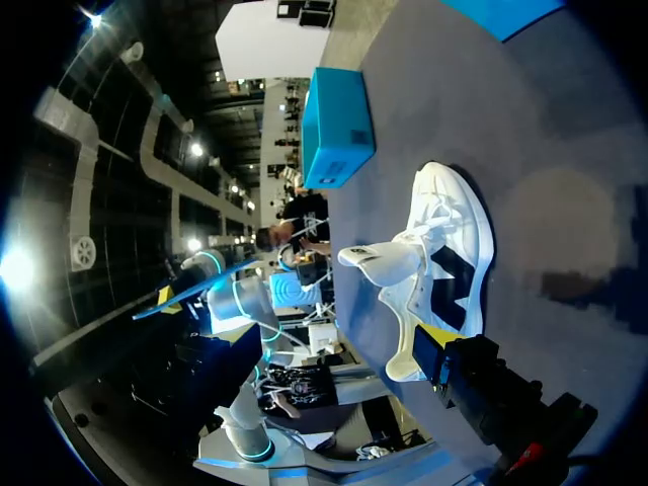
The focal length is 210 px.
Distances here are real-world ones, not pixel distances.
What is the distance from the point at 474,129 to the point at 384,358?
22.43 inches

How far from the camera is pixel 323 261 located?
9.596ft

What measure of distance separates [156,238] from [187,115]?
427.5 cm

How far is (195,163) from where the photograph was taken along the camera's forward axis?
599.3 centimetres

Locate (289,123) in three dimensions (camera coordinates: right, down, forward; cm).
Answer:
(-174.8, -450.5, 654.1)

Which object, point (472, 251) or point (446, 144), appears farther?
point (446, 144)

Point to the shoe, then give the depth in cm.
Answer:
[452, 268], 21.5 cm

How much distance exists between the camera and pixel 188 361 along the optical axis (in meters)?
0.054

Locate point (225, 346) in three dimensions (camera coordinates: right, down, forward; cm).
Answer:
(-4.5, 4.0, 7.1)

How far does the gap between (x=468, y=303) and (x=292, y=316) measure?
14.552ft

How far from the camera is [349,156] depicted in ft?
1.678

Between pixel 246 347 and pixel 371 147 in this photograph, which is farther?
pixel 371 147

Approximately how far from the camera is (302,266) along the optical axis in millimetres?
2859

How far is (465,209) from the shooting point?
208 millimetres

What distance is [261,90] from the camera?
18.756 ft

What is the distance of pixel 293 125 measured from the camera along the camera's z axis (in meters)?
6.585

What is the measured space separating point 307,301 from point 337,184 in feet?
9.184

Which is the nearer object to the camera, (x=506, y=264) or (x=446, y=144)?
(x=506, y=264)
